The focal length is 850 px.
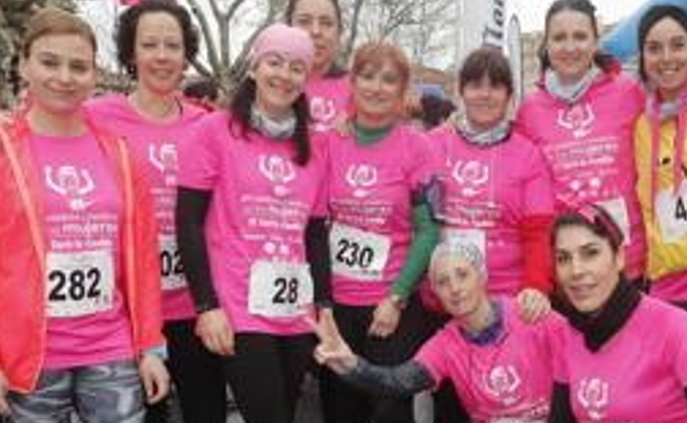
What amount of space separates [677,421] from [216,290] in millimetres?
1508

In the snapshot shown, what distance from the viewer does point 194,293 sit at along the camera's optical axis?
2837mm

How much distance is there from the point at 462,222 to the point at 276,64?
86 cm

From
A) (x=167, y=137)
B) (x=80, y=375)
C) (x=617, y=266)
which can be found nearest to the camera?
(x=617, y=266)

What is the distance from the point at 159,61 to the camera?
123 inches

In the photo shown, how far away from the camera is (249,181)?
9.41 ft

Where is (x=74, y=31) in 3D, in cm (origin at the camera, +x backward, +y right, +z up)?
(-274, -80, 55)

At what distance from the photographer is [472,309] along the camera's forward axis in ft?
9.21

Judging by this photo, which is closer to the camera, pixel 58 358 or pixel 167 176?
pixel 58 358

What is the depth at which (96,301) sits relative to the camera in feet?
8.86

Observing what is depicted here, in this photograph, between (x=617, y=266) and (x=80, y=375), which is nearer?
(x=617, y=266)

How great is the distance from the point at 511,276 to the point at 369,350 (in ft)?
1.93

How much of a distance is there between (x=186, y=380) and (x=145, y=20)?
130 centimetres

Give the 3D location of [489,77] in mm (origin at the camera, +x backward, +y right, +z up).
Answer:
(-3027, 534, 482)

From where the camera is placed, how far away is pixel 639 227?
119 inches

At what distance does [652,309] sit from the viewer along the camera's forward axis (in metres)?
2.33

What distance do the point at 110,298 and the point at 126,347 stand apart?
17 cm

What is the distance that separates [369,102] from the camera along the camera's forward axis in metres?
3.05

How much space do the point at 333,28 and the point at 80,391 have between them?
1.77 meters

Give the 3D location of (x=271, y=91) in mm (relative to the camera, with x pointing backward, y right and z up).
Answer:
(-2882, -225, 396)

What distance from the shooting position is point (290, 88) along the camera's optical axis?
2894 millimetres

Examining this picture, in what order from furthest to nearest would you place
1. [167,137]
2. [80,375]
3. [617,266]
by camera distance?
[167,137] > [80,375] > [617,266]

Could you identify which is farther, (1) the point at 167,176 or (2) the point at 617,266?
(1) the point at 167,176
